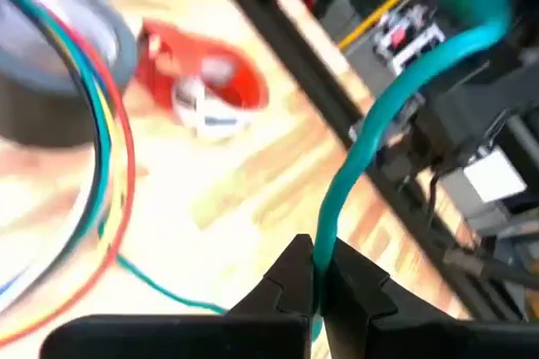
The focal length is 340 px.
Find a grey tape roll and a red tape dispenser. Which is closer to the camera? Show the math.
Grey tape roll: pixel (20, 97), depth ≈ 20.5 cm
Red tape dispenser: pixel (222, 105), depth ≈ 31.3 cm
Depths: 20.5 < 31.3
Answer: grey tape roll
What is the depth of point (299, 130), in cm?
45.0
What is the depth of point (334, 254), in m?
0.086
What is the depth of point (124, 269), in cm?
25.2
